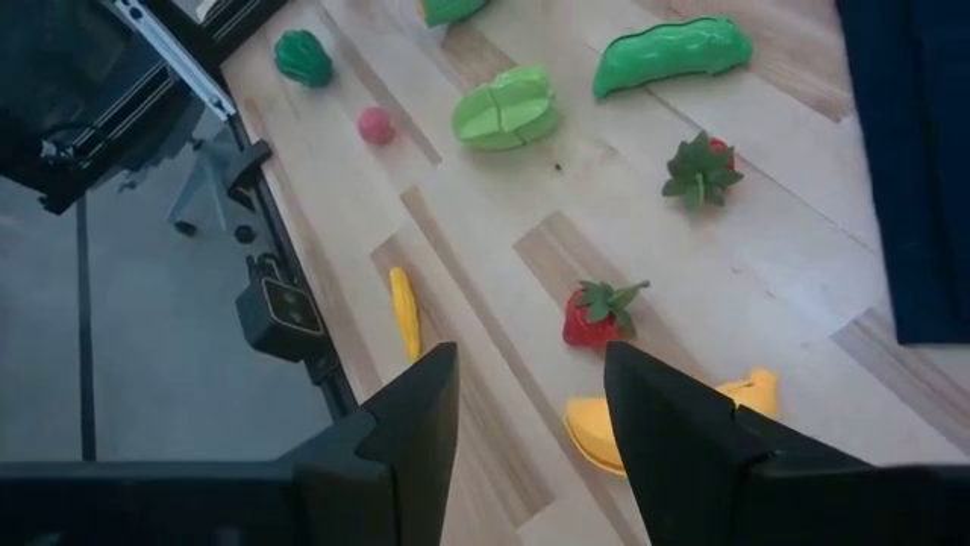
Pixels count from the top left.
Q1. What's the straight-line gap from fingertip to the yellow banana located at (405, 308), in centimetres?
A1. Roughly 22.3 centimetres.

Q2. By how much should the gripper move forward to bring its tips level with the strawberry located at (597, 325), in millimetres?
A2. Roughly 123 millimetres ahead of the tips.

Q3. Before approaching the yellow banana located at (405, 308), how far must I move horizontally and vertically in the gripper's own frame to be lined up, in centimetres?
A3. The gripper should go 6.4 centimetres left and 7.7 centimetres down.

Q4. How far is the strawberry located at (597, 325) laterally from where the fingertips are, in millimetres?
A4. It comes to 43 millimetres right.

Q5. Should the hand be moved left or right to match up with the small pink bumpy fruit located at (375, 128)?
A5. My answer: left.

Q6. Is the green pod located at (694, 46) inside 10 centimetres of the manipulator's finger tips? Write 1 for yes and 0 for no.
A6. 0

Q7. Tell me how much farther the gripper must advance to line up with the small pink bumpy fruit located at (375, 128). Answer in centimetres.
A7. 31.2 centimetres ahead.

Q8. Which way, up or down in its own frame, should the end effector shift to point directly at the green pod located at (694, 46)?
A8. For pointing at the green pod located at (694, 46), the required vertical shift in the gripper's frame is up.

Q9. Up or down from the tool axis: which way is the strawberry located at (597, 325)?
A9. To aim directly at the strawberry located at (597, 325), the end effector must shift, in its own frame, down.

